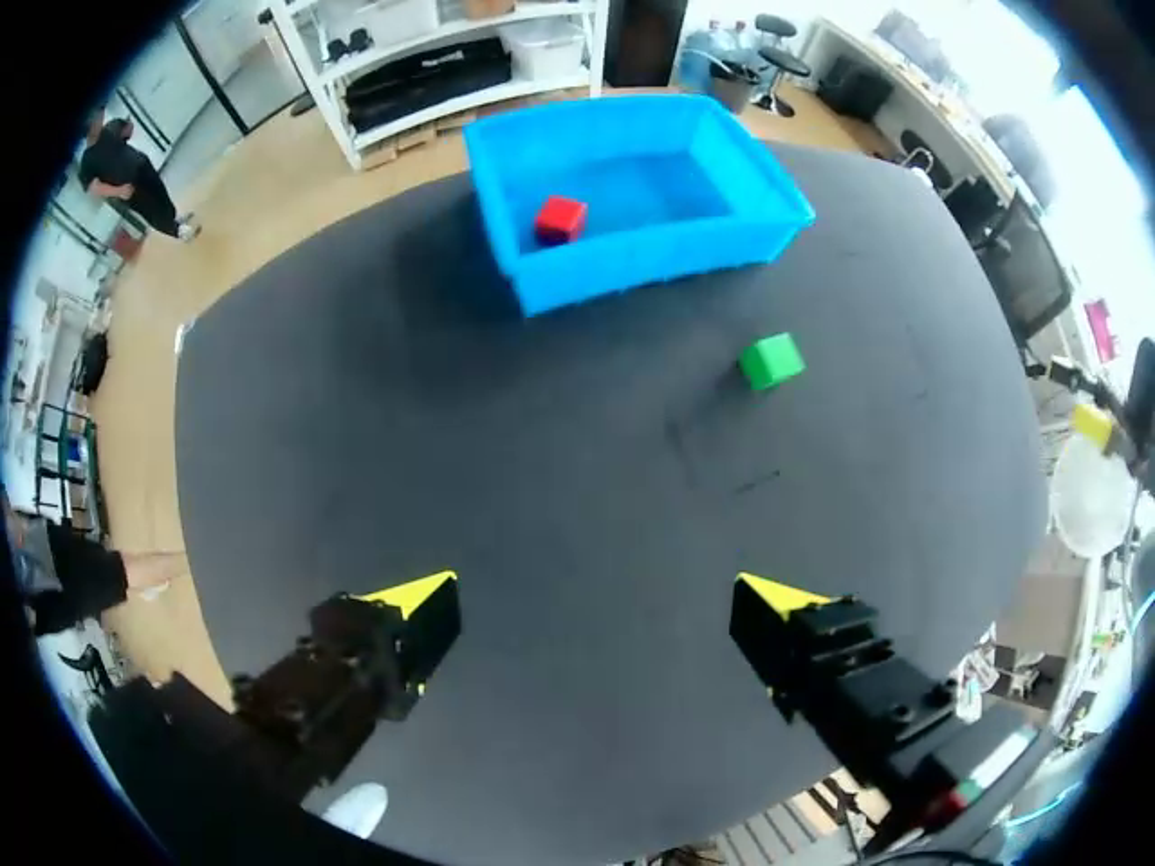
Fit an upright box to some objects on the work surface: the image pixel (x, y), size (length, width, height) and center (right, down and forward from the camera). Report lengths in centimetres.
green cube: [769, 361]; [3.6, 3.1, 2.9]; [13.5, -4.9, 24.2] cm

